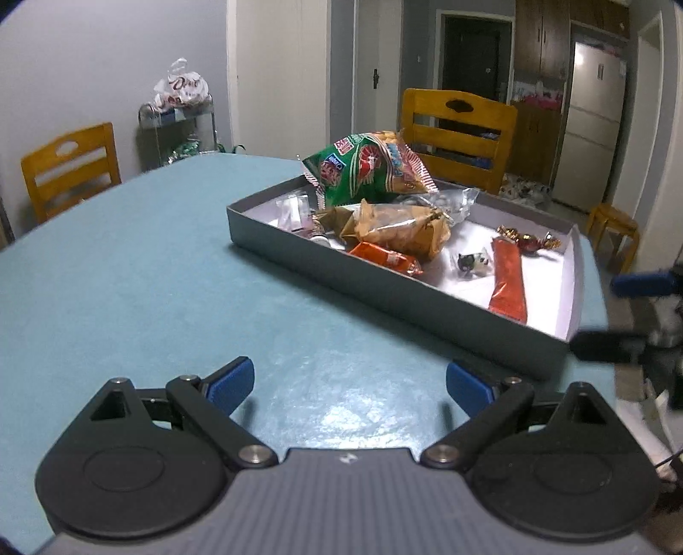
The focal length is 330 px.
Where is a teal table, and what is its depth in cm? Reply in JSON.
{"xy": [127, 265], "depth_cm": 28.0}
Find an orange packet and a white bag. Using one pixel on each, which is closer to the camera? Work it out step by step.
Orange packet: pixel (384, 255), depth ≈ 21.5 cm
White bag: pixel (183, 88), depth ≈ 103.8 cm
Depths: 21.5 < 103.8
Closer: orange packet
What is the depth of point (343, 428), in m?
0.152
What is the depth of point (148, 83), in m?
1.049
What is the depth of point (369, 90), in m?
2.863
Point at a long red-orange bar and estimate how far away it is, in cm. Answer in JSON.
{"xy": [507, 278], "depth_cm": 23.3}
